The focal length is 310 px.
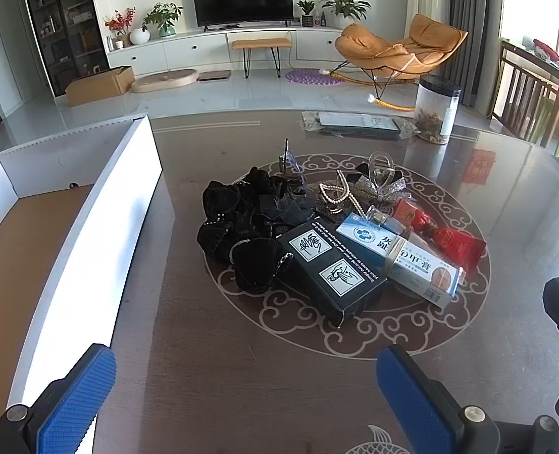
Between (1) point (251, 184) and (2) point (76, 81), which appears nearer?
(1) point (251, 184)

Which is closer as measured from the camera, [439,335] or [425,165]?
[439,335]

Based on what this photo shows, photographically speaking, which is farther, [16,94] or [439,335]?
[16,94]

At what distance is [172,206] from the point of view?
410 mm

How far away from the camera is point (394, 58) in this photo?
165.8 centimetres

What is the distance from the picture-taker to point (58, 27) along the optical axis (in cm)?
216.3

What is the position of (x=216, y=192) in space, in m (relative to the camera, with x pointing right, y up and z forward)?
(-0.072, 0.041, 0.356)

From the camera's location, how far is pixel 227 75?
100.05 inches

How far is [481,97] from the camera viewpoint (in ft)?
6.76

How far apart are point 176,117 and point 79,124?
2159 mm

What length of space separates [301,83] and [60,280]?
8.137ft

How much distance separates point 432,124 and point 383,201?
26.6 centimetres

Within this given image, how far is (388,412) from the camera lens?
0.22 meters

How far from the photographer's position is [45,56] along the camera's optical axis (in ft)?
7.68

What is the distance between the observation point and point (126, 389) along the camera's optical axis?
22.6cm

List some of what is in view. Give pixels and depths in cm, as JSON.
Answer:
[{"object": "white-walled tray", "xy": [91, 232], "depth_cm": 24.3}, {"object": "dark worktop", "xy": [201, 413], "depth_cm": 21.7}]

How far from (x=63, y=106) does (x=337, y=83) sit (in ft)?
9.18

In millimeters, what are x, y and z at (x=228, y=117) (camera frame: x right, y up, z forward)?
(-102, 233, 621)
